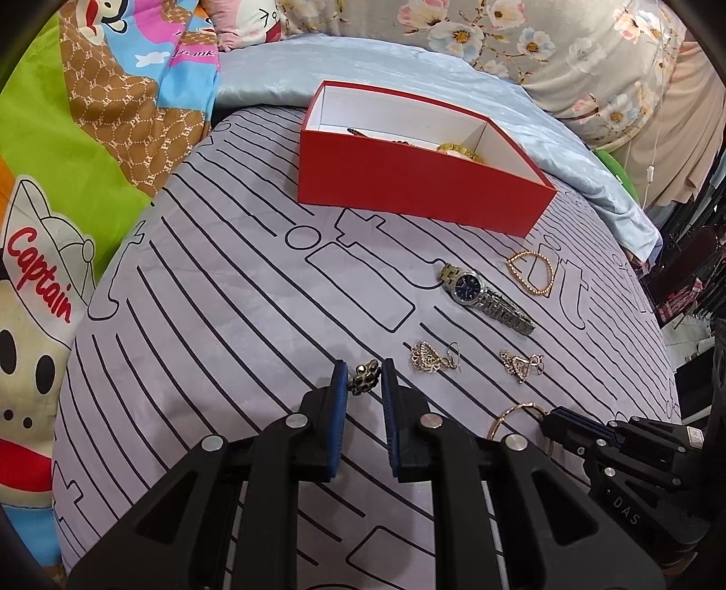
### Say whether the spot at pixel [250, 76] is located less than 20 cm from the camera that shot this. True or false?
False

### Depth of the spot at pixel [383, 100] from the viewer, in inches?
About 11.4 in

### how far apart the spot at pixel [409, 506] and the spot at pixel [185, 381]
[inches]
About 5.3 in

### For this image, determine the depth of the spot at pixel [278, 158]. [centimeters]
About 24.7 cm

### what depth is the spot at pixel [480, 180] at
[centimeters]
About 19.6 cm

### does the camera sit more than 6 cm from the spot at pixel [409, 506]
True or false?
True

